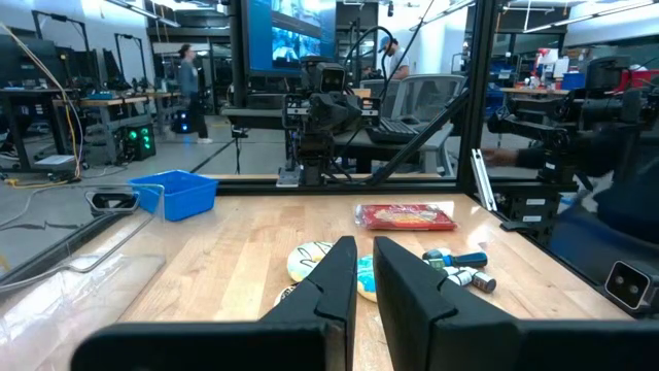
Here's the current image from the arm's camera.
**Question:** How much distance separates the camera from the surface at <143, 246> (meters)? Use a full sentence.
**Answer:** The camera sees the surface at <143, 246> at a depth of 0.514m.

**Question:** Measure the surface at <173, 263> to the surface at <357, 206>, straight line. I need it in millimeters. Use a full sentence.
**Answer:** The distance of the surface at <173, 263> from the surface at <357, 206> is about 345mm.

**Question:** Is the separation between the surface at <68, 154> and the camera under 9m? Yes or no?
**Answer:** Yes.

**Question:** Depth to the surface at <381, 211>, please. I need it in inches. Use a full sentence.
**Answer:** In this image, the depth of the surface at <381, 211> is roughly 24.5in.

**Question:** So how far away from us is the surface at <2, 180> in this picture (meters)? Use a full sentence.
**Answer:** The surface at <2, 180> sits 3.383m from the camera.

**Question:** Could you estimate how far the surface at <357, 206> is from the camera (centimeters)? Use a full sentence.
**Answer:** The z-distance from the camera to the surface at <357, 206> is 66.4cm.

